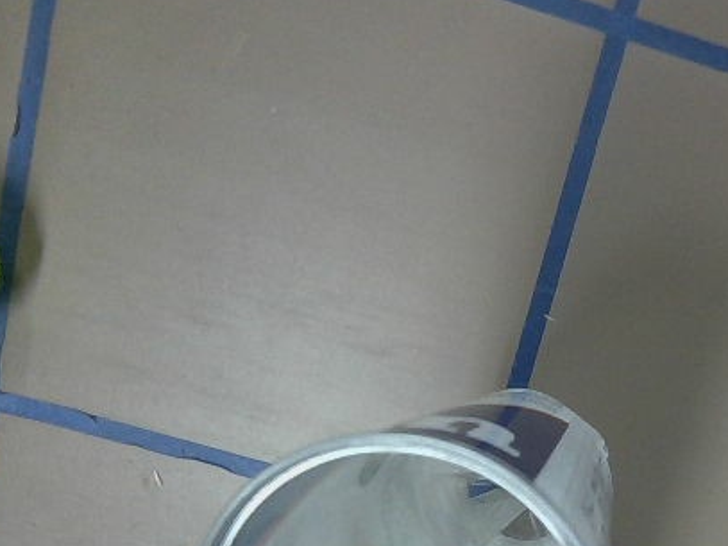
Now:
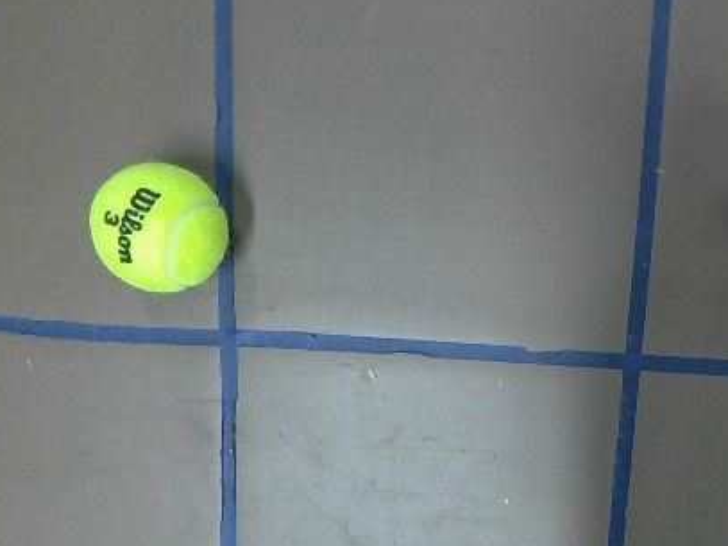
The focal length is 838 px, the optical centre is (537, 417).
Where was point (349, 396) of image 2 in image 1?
[125, 497]
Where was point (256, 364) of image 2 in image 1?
[16, 436]
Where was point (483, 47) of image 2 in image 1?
[365, 122]
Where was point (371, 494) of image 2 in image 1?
out of view
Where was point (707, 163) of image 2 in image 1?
[611, 323]
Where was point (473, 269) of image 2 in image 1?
[303, 382]
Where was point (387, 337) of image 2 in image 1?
[183, 439]
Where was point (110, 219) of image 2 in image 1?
out of view
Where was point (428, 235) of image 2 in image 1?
[256, 330]
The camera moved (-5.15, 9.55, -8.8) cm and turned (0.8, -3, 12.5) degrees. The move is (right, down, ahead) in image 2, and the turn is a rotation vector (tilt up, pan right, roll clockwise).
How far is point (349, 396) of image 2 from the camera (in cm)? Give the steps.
In image 1: (125, 497)
Lens distortion: small
With the camera's turn undone = (125, 497) rotated by (-0.8, 3, -12.5) degrees = (205, 588)
Parallax in y = 588 - 396 = 192 px
Pixels from centre = 588 - 417 = 171 px
Depth = (focal length * move down - pixels from centre * move ahead) / parallax = (838 * 9.55 - 171 * (-8.8)) / 192 = (8002.9 - (-1504.8)) / 192 = 9507.7 / 192 = 49.5 cm
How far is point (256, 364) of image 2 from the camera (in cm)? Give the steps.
In image 1: (16, 436)
Lens distortion: small
With the camera's turn undone = (16, 436) rotated by (-0.8, 3, -12.5) degrees = (91, 551)
Parallax in y = 551 - 364 = 187 px
Pixels from centre = 551 - 417 = 134 px
Depth = (focal length * move down - pixels from centre * move ahead) / parallax = (838 * 9.55 - 134 * (-8.8)) / 187 = (8002.9 - (-1179.2)) / 187 = 9182.1 / 187 = 49.1 cm
